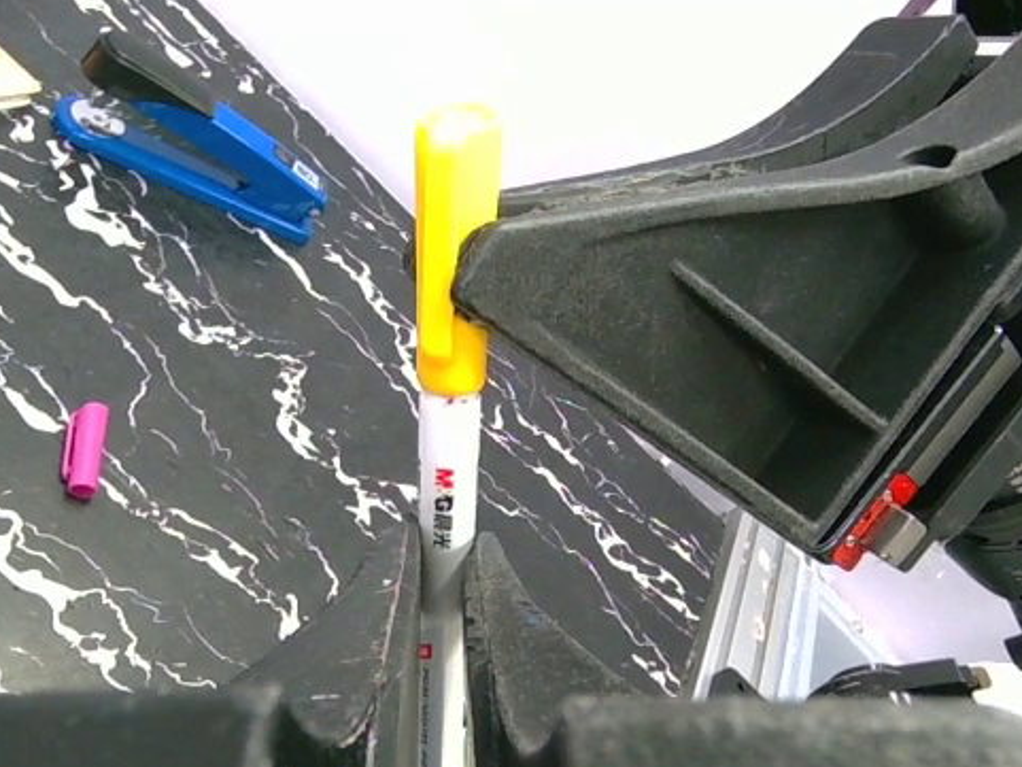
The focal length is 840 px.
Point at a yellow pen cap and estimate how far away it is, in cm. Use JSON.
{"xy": [455, 139], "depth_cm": 11.1}
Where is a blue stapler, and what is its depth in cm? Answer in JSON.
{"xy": [243, 171], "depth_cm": 47.6}
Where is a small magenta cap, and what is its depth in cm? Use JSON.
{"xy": [88, 430], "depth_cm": 34.3}
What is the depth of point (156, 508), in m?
0.35
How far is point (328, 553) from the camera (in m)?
0.40
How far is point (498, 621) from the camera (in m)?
0.10
